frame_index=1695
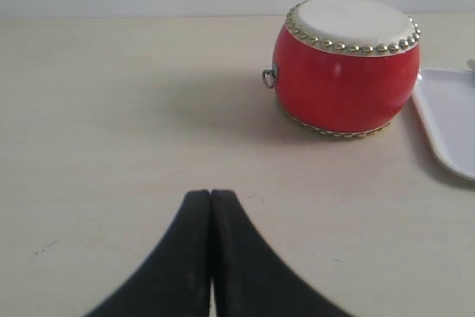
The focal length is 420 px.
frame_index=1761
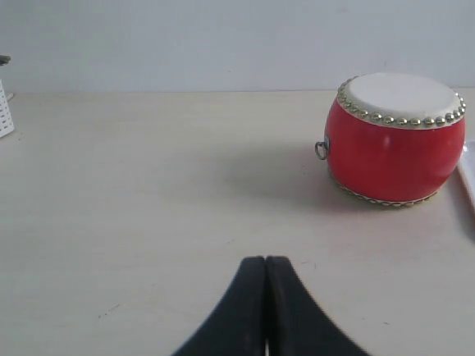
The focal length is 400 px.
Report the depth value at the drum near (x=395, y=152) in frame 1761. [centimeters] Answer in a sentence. Its depth is about 37 centimetres.
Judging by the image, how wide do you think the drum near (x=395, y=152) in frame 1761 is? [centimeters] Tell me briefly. 13 centimetres
